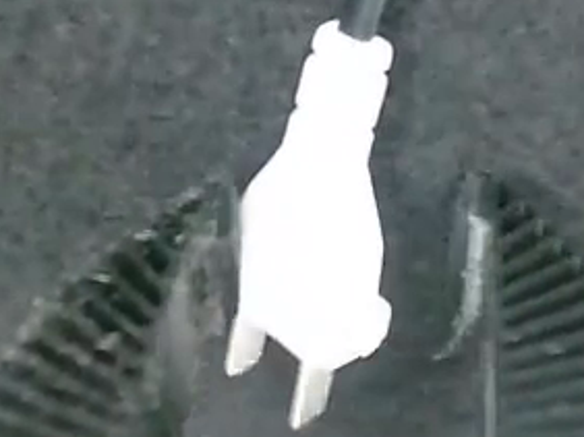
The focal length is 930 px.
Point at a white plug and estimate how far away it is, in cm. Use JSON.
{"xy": [311, 228], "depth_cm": 11.4}
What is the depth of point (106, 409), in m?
0.09
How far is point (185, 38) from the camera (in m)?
0.11
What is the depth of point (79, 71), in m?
0.11
